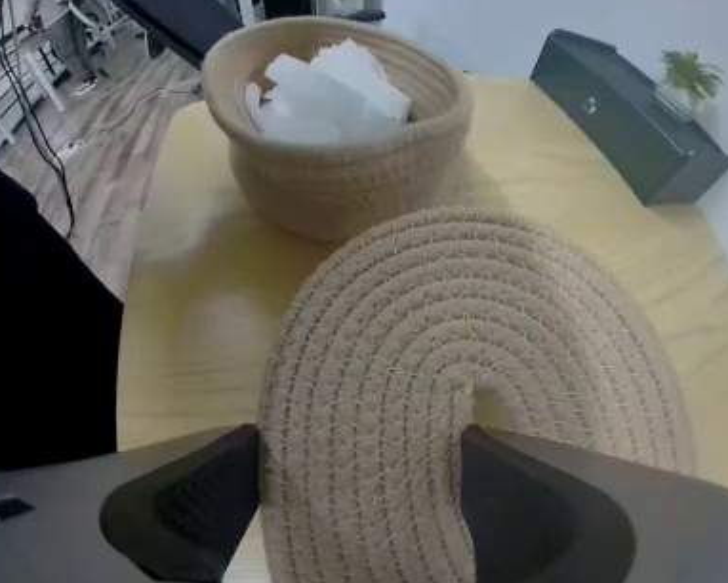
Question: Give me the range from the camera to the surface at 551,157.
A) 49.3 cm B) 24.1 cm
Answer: B

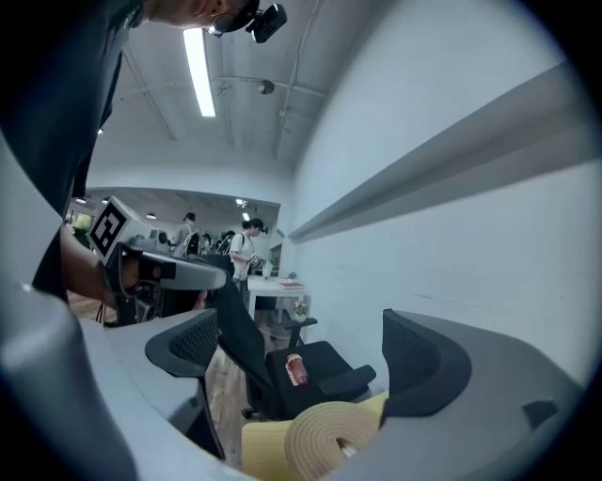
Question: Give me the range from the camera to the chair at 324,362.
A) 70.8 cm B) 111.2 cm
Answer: A

